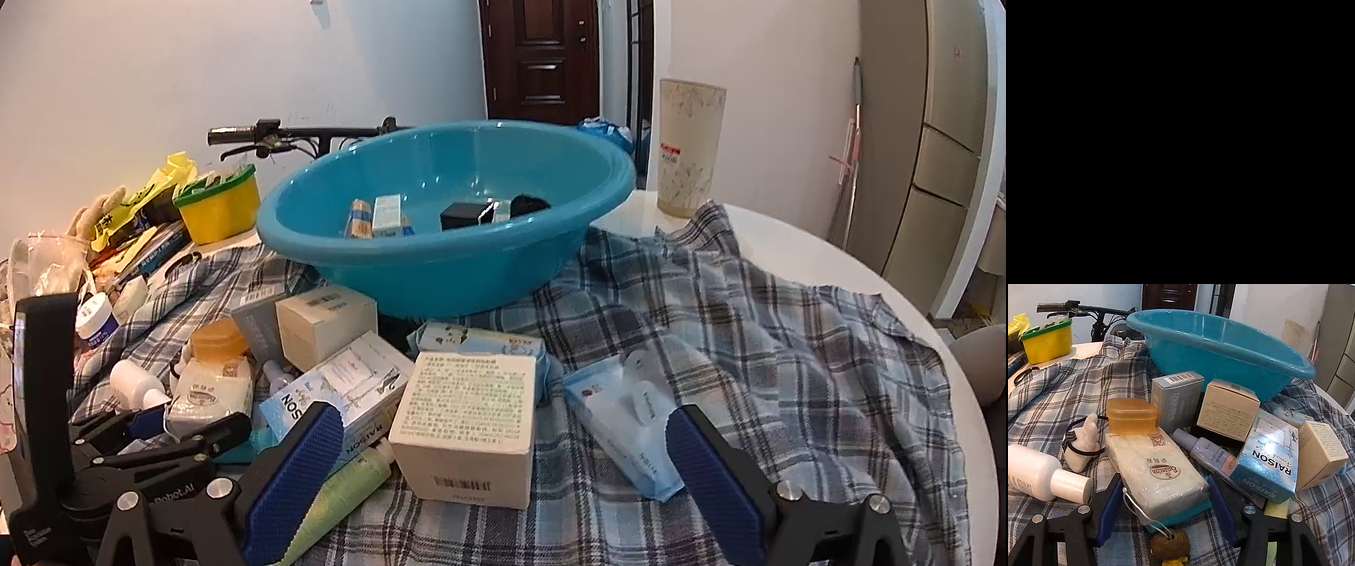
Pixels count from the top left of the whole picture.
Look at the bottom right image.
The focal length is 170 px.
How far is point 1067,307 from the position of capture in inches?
13.94

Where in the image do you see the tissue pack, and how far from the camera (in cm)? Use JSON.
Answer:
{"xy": [1155, 469], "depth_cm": 10.6}

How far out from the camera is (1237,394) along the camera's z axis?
0.468 ft

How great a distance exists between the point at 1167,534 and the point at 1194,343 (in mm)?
158

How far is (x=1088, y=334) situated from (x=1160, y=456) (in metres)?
1.356

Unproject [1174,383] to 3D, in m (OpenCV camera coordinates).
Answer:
(-0.006, -0.035, 0.140)

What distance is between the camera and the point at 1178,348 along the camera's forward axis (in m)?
0.184

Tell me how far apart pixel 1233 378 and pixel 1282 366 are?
61mm

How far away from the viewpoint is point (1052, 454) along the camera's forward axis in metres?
0.132

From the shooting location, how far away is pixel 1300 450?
0.149 metres

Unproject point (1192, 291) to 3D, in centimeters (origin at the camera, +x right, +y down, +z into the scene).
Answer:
(33.1, -303.8, 296.2)

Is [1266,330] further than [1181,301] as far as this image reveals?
No

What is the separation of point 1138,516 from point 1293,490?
0.375ft

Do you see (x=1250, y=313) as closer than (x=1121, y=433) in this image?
No

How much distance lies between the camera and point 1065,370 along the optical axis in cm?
23.6

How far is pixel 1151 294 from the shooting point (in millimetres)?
2951

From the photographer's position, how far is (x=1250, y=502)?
0.444 ft

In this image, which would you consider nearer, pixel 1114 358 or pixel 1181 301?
pixel 1114 358
